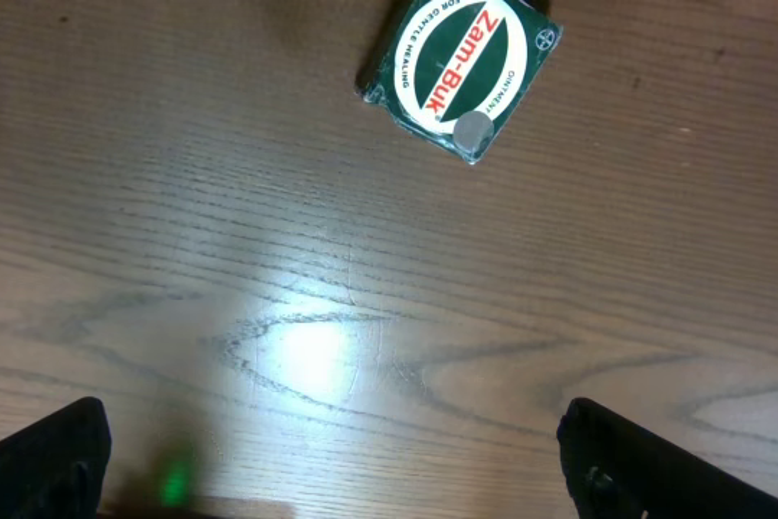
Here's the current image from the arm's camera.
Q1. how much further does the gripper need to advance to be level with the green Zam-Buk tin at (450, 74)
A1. Something like 13.5 cm.

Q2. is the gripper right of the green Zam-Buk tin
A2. No.

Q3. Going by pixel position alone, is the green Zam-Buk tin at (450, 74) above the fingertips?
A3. Yes.

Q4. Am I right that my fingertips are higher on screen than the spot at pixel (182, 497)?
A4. Yes.

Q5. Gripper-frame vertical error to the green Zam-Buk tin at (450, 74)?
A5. It's 5.7 cm up in the gripper's frame.

